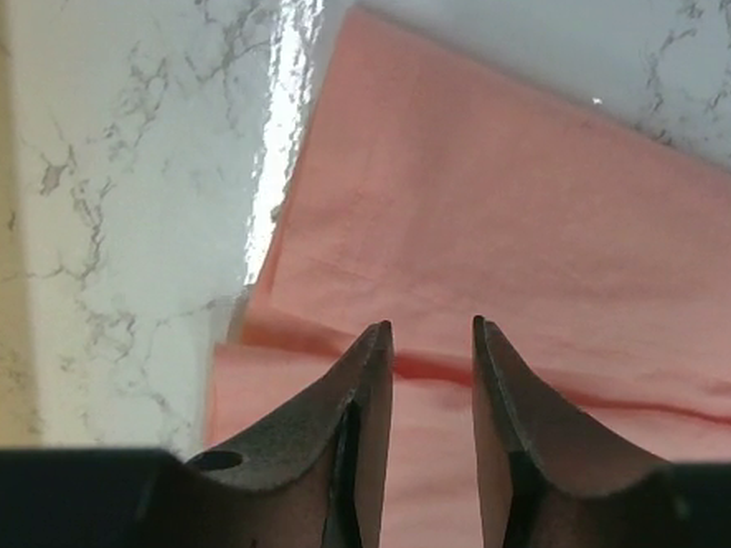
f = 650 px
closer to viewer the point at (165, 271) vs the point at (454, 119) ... the point at (454, 119)
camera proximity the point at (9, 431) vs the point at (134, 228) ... the point at (134, 228)
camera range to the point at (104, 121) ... 0.201 metres
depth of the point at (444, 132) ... 0.193 metres
